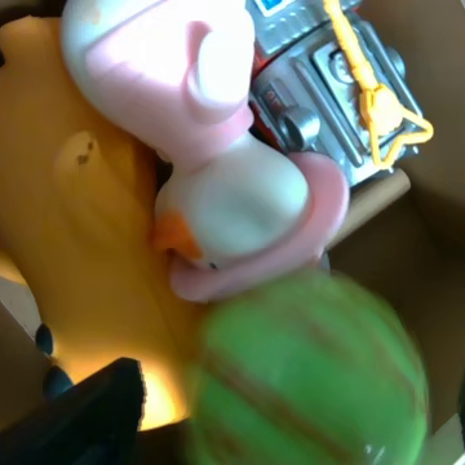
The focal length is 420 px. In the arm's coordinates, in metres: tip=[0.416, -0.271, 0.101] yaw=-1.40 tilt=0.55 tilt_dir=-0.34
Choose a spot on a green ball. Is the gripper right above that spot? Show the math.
Green ball: pixel (311, 394)
Going straight down, the gripper lands at: (274, 363)
Error right in the picture ≈ 0.009 m
Error up in the picture ≈ -0.008 m
Picture right, in the arm's axes = (cos(yaw), sin(yaw)) = (cos(-1.40), sin(-1.40)) = (0.170, -0.985)
Picture up, in the arm's axes = (-sin(yaw), cos(yaw)) = (0.985, 0.170)
Move = error right * picture right + error up * picture up = 0.009 * (0.170, -0.985) + (-0.008) * (0.985, 0.170) = (-0.006, -0.010) m
Goal = tip + move = (0.416, -0.271) + (-0.006, -0.010) = (0.410, -0.281) m
Distance to move = sqrt((-0.006)^2 + (-0.010)^2) = 0.012 m
Lined up (within 0.02 m)? 0.012 < 0.02, so yes
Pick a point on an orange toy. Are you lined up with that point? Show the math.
Orange toy: pixel (51, 169)
Going straight down, the gripper lands at: (274, 363)
Error right in the picture ≈ -0.059 m
Error up in the picture ≈ 0.051 m
Picture right, in the arm's axes = (cos(yaw), sin(yaw)) = (cos(-1.40), sin(-1.40)) = (0.170, -0.985)
Picture up, in the arm's axes = (-sin(yaw), cos(yaw)) = (0.985, 0.170)
Move = error right * picture right + error up * picture up = -0.059 * (0.170, -0.985) + 0.051 * (0.985, 0.170) = (0.040, 0.067) m
Goal = tip + move = (0.416, -0.271) + (0.040, 0.067) = (0.456, -0.204) m
Distance to move = sqrt(0.040^2 + 0.067^2) = 0.078 m
Lined up (within 0.02 m)? 0.078 >= 0.02, so no
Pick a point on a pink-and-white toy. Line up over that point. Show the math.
Pink-and-white toy: pixel (252, 202)
Going straight down, the gripper lands at: (274, 363)
Error right in the picture ≈ -0.003 m
Error up in the picture ≈ 0.043 m
Picture right, in the arm's axes = (cos(yaw), sin(yaw)) = (cos(-1.40), sin(-1.40)) = (0.170, -0.985)
Picture up, in the arm's axes = (-sin(yaw), cos(yaw)) = (0.985, 0.170)
Move = error right * picture right + error up * picture up = -0.003 * (0.170, -0.985) + 0.043 * (0.985, 0.170) = (0.042, 0.010) m
Goal = tip + move = (0.416, -0.271) + (0.042, 0.010) = (0.458, -0.261) m
Distance to move = sqrt(0.042^2 + 0.010^2) = 0.043 m
Lined up before the move (within 0.02 m)? 0.043 >= 0.02, so no
